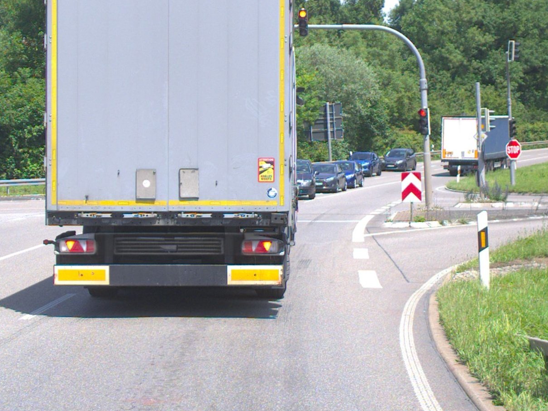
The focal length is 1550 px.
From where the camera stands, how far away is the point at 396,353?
13.4 metres

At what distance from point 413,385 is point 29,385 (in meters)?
2.80

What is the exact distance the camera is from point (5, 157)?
259ft

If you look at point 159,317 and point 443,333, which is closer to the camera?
point 443,333

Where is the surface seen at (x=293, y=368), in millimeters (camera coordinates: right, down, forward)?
(156, 1286, 12312)

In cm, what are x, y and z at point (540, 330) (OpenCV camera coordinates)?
(246, 115, 1442)

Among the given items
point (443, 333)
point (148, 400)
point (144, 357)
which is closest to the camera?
point (148, 400)

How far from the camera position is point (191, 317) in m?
16.4

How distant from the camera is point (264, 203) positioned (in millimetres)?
15718

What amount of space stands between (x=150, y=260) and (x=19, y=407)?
6.54 meters

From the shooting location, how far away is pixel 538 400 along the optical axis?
964 centimetres

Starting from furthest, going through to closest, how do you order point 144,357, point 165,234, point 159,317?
point 165,234 → point 159,317 → point 144,357

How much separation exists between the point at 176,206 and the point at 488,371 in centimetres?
514

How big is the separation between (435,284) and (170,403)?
457 inches

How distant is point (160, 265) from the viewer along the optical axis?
661 inches

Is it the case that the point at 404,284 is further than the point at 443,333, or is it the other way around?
the point at 404,284

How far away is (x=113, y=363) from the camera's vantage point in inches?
497

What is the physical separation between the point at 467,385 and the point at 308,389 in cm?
118

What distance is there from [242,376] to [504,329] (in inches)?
101

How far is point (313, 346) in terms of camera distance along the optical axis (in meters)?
13.8

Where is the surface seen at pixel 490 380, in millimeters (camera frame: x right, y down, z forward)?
(1524, 1227, 11005)

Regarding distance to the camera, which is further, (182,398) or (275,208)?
(275,208)

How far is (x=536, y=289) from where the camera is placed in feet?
61.7
